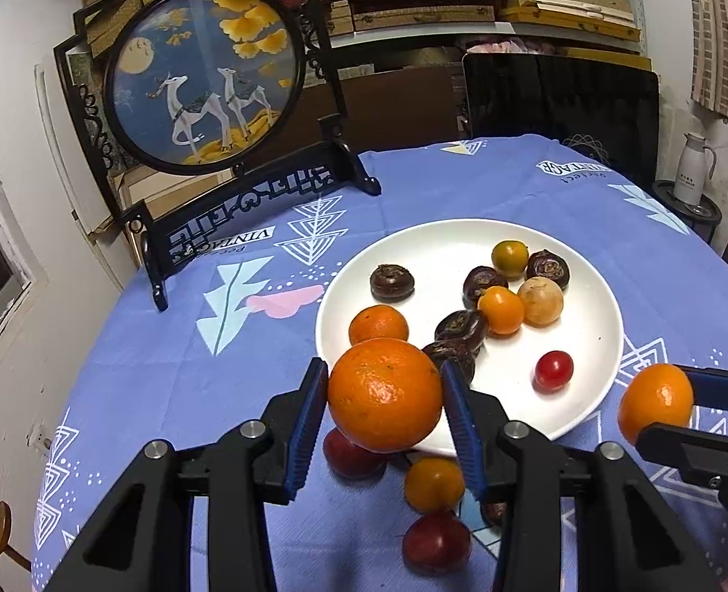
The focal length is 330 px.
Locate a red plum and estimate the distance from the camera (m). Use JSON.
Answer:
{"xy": [435, 543], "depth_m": 0.134}

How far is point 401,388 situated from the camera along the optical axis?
10.7cm

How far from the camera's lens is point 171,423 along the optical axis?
0.842 ft

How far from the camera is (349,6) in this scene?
82.9 cm

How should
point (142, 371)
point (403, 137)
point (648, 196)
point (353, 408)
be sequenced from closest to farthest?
1. point (353, 408)
2. point (142, 371)
3. point (648, 196)
4. point (403, 137)

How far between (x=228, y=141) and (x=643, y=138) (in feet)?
5.221

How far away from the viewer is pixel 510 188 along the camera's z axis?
44.4 centimetres

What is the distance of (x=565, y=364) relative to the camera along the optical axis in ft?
0.642

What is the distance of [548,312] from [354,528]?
0.714ft

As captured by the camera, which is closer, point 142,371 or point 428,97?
point 142,371

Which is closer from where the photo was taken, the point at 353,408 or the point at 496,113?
the point at 353,408

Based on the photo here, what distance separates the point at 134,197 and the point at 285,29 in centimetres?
119.3

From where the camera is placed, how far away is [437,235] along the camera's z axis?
34.6cm

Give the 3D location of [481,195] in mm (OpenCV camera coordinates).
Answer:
(172, -147, 448)

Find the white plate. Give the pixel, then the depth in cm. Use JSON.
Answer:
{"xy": [442, 238], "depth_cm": 34.5}

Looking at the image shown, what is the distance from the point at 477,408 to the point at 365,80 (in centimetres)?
121.7

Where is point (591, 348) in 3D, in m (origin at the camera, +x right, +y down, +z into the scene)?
(0.181, 0.044, 0.218)

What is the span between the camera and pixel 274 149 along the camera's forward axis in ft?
3.771

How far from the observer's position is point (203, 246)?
475 millimetres

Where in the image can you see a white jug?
(692, 174)
